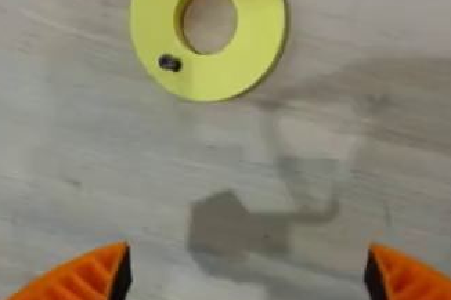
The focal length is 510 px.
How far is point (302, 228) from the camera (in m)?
0.323
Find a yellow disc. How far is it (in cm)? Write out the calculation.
Position in the image: (205, 78)
Edges: (133, 42), (282, 42)
Span in the image = 282 - 133 = 149 px
Physical span ≈ 8.7 cm
Distance from the camera = focal length * physical span / span in the image = 510 * 8.7 / 149 = 29.8 cm
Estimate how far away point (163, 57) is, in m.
0.293
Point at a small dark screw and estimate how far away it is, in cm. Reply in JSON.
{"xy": [168, 61], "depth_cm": 29.4}
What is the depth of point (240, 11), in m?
0.284
